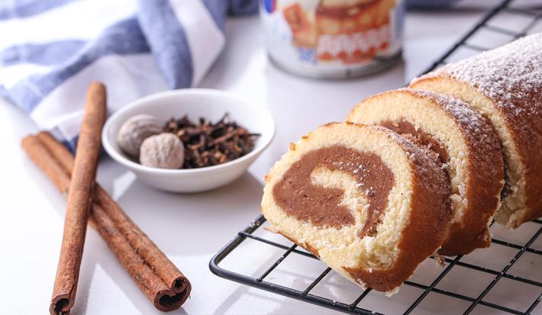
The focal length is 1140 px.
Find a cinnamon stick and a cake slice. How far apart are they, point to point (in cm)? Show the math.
Cinnamon stick: at (110, 231), depth ~ 52.5 cm
Cake slice: at (360, 202), depth ~ 46.9 cm
Offset across the image ~ 11.2 cm
Depth offset = 52.5 - 46.9 = 5.6 cm
Distance = sqrt(offset across the image**2 + depth offset**2) = sqrt(11.2**2 + 5.6**2) = 12.5 cm
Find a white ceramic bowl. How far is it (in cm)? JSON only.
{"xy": [195, 111], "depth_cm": 62.0}
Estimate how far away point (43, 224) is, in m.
0.559
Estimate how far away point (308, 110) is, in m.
0.651
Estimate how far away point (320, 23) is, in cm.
63.5
